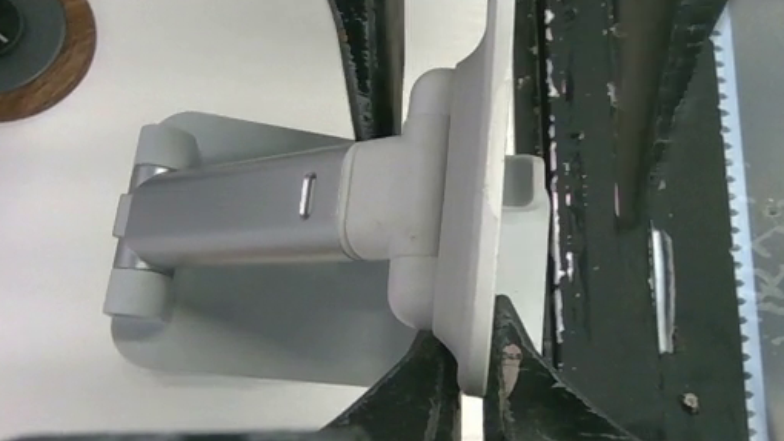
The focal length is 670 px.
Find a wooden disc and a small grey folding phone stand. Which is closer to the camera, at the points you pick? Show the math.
Wooden disc: at (8, 106), depth ~ 32.6 cm
Small grey folding phone stand: at (269, 214), depth ~ 12.3 cm
Depths: 12.3 < 32.6
Answer: small grey folding phone stand
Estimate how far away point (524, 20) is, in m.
0.41
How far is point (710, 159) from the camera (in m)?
0.41
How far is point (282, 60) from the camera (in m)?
0.37
